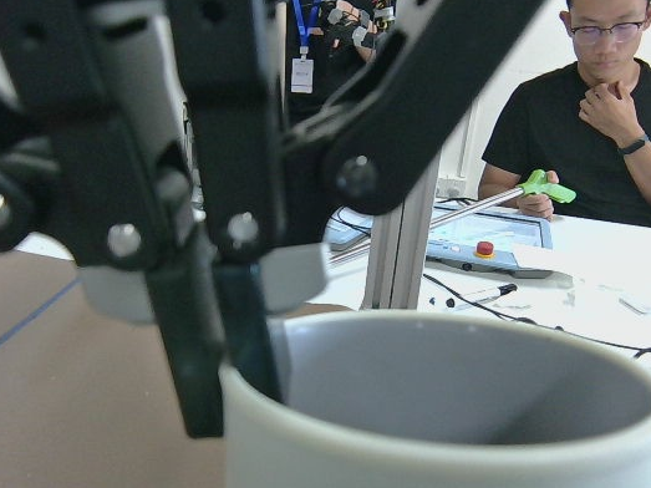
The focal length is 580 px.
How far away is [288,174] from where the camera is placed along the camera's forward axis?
0.10 metres

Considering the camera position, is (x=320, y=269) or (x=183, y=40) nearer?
(x=183, y=40)

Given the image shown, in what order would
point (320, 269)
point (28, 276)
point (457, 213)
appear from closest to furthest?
point (320, 269)
point (28, 276)
point (457, 213)

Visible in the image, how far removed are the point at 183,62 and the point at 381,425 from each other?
10.7cm

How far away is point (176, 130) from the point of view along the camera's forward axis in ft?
0.36

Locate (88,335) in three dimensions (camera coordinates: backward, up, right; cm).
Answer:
(-63.2, -10.1, -25.9)

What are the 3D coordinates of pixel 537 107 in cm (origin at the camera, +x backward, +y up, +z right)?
(-142.2, 33.6, 52.2)

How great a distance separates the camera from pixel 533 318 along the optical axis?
35.53 inches

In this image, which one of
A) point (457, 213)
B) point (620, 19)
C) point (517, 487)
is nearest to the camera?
point (517, 487)

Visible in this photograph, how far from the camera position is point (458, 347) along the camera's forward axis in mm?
147

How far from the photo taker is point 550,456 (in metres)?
0.08

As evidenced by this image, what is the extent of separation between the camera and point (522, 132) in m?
1.45

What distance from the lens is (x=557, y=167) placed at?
1.42m

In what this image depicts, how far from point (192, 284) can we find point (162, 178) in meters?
0.02

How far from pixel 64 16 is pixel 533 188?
1.20m

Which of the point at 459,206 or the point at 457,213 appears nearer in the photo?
the point at 457,213

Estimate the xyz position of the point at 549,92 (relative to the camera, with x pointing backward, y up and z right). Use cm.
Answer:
(-141.8, 37.2, 55.1)

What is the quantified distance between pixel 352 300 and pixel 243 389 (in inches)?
32.25

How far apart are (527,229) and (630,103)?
45.8cm

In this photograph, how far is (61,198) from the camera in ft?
0.33

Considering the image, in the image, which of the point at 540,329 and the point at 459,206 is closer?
the point at 540,329

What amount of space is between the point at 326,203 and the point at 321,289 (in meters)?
0.02

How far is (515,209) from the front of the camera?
4.069 ft
